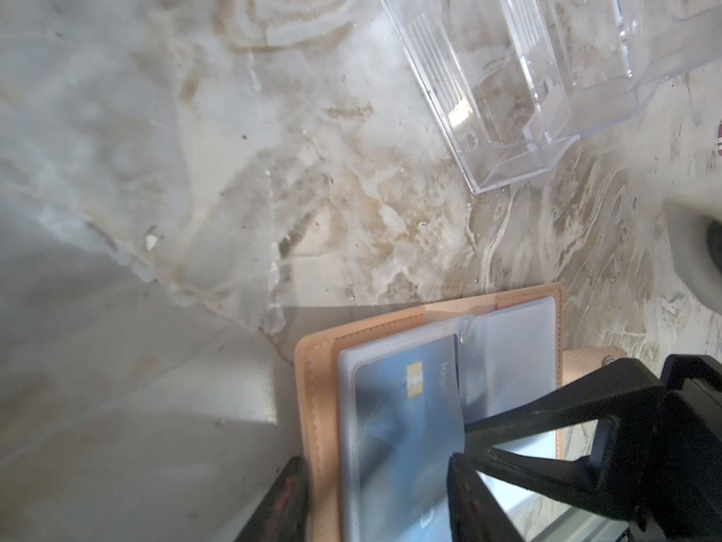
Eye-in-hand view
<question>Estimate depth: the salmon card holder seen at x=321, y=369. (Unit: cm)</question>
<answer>9.6 cm</answer>
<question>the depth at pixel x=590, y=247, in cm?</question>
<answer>21.0 cm</answer>
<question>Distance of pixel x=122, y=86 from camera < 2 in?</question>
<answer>no</answer>
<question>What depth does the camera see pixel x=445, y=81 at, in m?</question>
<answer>0.134 m</answer>
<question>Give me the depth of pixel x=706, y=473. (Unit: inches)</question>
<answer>3.7 in</answer>
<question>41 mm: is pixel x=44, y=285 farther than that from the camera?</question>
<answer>yes</answer>
